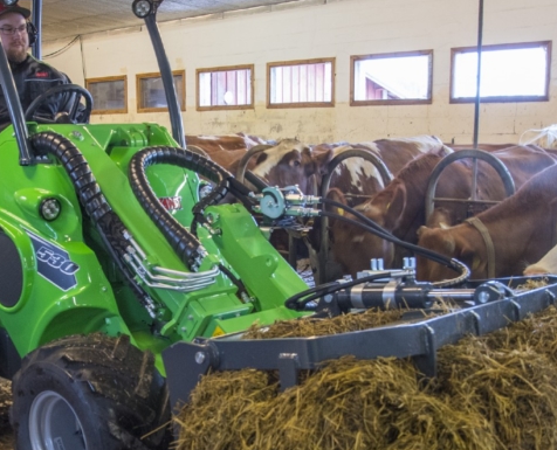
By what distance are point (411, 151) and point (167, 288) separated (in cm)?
772

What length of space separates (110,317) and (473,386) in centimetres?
164

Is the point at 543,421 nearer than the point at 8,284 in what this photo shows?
Yes

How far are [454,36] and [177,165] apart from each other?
36.1 ft

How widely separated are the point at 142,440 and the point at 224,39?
15493 millimetres

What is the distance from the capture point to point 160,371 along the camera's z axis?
10.4 ft

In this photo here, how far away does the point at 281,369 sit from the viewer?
2.23 meters

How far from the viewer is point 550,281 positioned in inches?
122

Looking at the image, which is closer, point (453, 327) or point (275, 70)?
point (453, 327)

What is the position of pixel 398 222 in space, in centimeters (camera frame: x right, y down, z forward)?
(103, -1, 726)

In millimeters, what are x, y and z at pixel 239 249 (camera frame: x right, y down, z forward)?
(-174, 109, 3625)

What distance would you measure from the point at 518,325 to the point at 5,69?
2368 millimetres

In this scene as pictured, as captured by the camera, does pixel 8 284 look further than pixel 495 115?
No

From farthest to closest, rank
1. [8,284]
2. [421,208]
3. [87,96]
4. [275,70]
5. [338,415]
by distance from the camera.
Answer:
1. [275,70]
2. [421,208]
3. [87,96]
4. [8,284]
5. [338,415]

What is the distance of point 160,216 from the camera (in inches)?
133

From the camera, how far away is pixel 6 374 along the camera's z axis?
155 inches

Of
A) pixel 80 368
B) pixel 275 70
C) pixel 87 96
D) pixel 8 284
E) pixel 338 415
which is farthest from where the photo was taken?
pixel 275 70

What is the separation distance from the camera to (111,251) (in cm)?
340

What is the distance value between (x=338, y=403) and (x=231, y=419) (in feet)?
1.01

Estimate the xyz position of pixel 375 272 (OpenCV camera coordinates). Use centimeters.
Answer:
(33, 17, 288)

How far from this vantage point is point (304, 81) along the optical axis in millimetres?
16360

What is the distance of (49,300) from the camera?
130 inches

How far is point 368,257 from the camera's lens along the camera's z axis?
7.45 meters
